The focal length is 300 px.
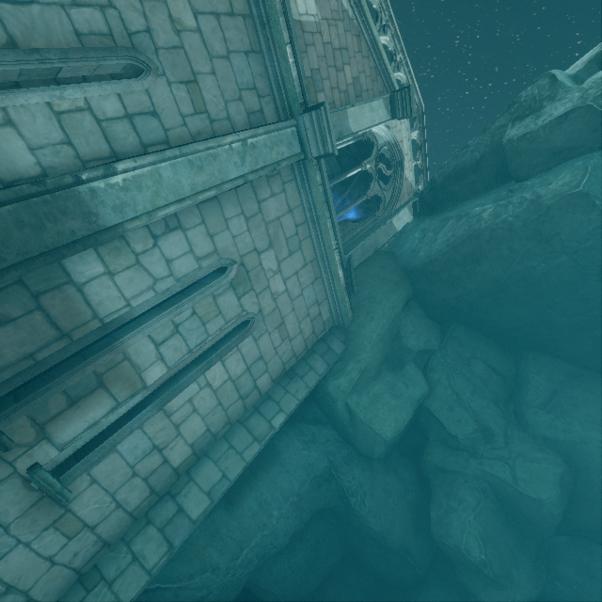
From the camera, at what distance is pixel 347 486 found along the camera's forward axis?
5.97 metres

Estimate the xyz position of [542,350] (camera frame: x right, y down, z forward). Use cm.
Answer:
(528, 108, 658)

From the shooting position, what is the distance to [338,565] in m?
7.62

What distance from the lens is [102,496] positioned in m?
3.54

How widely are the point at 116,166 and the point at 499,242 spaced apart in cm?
593

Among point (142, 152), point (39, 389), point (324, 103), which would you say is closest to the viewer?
point (39, 389)

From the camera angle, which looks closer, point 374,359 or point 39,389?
point 39,389

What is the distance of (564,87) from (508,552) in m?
8.48

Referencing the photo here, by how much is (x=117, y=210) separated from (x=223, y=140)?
4.79 feet

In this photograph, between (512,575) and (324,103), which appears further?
(512,575)

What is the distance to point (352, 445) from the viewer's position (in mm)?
5922

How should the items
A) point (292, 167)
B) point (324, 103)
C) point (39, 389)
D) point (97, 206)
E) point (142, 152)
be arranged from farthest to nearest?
point (292, 167), point (324, 103), point (142, 152), point (39, 389), point (97, 206)

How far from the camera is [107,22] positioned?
300cm

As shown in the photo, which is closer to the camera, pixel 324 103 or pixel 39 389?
pixel 39 389

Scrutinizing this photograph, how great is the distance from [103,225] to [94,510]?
3.27m

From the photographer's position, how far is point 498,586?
16.9 ft

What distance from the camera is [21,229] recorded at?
2330mm

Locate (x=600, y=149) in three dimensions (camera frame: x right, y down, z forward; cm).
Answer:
(468, -237, 470)

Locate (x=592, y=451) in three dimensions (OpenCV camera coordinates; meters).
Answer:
(5.02, 2.60, 5.19)

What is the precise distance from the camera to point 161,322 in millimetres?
3785

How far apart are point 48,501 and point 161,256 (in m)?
2.86

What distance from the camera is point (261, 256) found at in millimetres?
4871

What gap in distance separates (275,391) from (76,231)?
388 cm
